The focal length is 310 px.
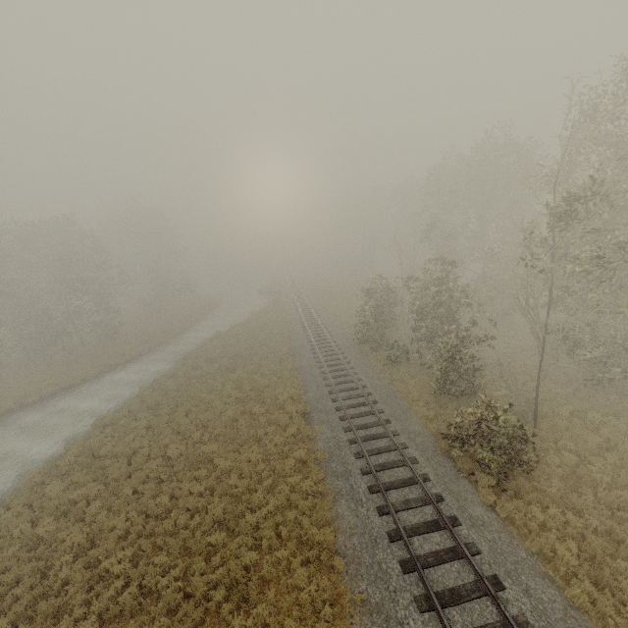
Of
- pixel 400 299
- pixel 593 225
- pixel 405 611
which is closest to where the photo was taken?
pixel 405 611

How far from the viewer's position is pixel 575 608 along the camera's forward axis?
8.28 metres

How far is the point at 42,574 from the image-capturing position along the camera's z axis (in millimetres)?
11156

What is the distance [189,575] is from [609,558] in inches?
523

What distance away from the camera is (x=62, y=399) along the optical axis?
25047mm

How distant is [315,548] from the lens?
35.1ft

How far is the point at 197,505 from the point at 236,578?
12.6ft

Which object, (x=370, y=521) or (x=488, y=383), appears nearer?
(x=370, y=521)

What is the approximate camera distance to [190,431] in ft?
58.6

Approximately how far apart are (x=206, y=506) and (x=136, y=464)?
17.4 feet

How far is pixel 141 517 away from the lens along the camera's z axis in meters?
12.6

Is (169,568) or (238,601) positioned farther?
(169,568)

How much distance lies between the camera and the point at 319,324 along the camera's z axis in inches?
1350

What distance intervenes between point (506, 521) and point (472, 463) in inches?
91.5

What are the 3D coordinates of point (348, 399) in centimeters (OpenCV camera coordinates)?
(209, 514, 1880)

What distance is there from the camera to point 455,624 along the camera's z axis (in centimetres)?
795

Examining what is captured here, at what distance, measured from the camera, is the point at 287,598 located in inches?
364

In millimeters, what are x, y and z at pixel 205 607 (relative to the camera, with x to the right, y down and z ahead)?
(-3164, 8577, 9164)

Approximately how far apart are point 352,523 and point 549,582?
573 centimetres

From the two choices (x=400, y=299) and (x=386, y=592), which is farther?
(x=400, y=299)

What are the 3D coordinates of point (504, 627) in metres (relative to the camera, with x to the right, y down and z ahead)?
(4.70, 7.72, 7.73)

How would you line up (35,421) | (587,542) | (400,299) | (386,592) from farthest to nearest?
1. (400,299)
2. (35,421)
3. (587,542)
4. (386,592)
